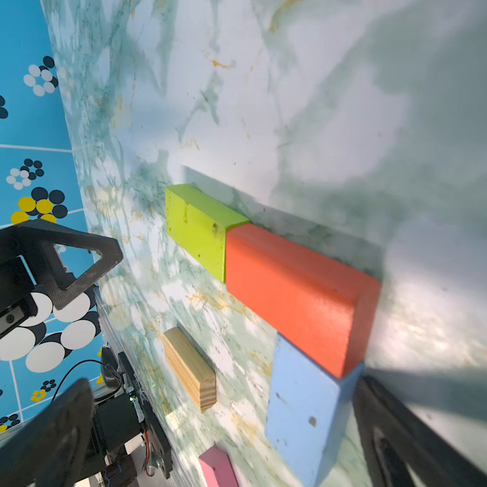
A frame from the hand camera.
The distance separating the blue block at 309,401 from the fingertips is 0.032 m.
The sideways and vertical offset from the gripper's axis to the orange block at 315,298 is 0.029 m right and 0.035 m up.
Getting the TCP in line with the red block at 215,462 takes 0.003 m left and 0.138 m down.
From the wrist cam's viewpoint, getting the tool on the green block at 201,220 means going up.
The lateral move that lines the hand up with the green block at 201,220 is 0.009 m left.
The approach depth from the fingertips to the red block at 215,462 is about 0.047 m.
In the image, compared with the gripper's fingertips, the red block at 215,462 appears lower.
